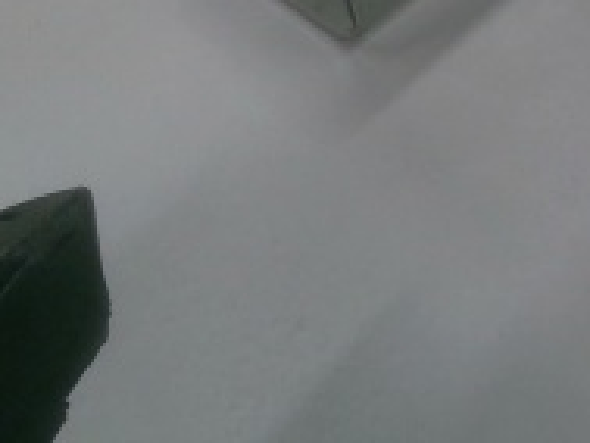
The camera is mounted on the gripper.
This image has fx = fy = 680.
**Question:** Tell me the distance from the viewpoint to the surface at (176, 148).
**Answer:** 18.0 centimeters

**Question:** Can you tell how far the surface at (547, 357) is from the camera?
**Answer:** 13.0 centimeters

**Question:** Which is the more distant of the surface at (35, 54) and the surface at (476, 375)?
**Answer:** The surface at (35, 54)

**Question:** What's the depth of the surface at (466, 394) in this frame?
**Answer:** 13.0 centimeters

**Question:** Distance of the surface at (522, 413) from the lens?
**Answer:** 12.6 centimeters

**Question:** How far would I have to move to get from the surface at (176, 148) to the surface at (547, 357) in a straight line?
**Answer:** 10.4 centimeters

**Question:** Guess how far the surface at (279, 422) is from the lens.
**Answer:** 13.8 centimeters

